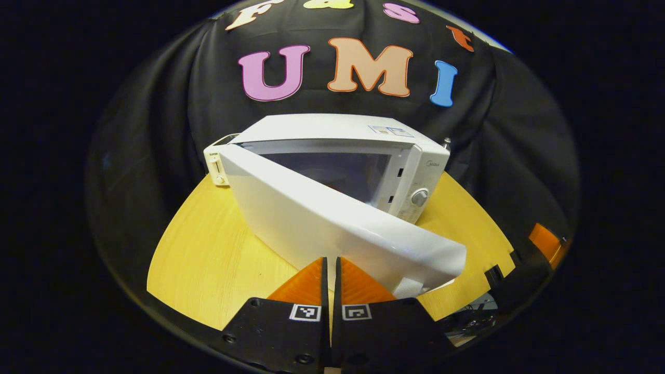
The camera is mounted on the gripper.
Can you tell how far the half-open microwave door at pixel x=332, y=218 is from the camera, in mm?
It's about 122 millimetres away.
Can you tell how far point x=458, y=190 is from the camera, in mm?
It's about 525 millimetres away.
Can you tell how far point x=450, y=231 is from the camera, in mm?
It's about 364 millimetres away.
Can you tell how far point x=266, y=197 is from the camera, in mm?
It's about 173 millimetres away.
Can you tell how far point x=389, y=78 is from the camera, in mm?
It's about 466 millimetres away.
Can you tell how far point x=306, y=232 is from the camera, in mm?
It's about 159 millimetres away.
